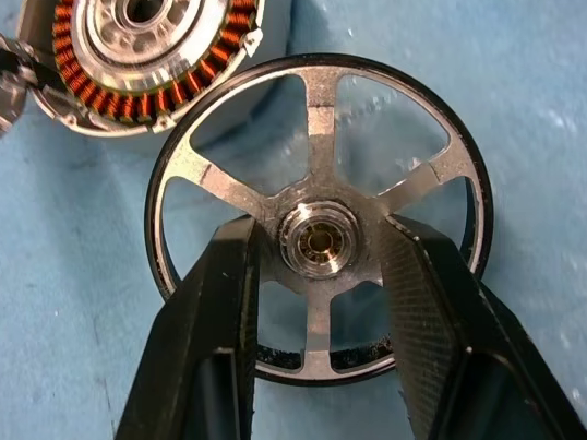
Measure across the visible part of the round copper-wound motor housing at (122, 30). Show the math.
True size ≈ 9.3 cm
Edge pixels: (19, 30), (288, 30)
Apparent size = 288 - 19 = 269 px
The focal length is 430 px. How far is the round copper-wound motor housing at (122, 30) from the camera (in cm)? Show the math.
Distance from the camera = focal length × true size / apparent size = 430 × 9.3 / 269 = 14.9 cm
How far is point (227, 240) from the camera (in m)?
0.088
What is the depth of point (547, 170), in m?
0.119
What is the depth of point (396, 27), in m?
0.139
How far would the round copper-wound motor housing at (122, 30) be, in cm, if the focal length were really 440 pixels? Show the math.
Distance from the camera = focal length × true size / apparent size = 440 × 9.3 / 269 = 15.2 cm
